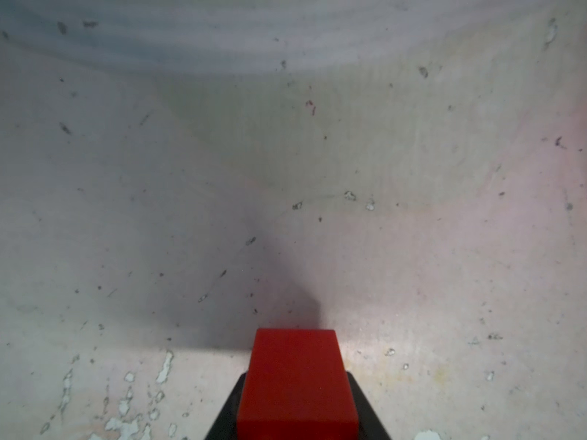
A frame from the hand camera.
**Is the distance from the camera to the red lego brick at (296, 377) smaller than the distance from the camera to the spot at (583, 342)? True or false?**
true

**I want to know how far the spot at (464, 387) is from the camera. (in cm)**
11.5 cm, roughly.

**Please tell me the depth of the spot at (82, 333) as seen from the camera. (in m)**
The spot at (82, 333) sits about 0.102 m away.

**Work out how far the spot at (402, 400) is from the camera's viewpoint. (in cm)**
Approximately 11.4 cm.

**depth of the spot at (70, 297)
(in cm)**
It's 9.9 cm away.

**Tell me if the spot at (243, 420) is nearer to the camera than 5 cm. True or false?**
false

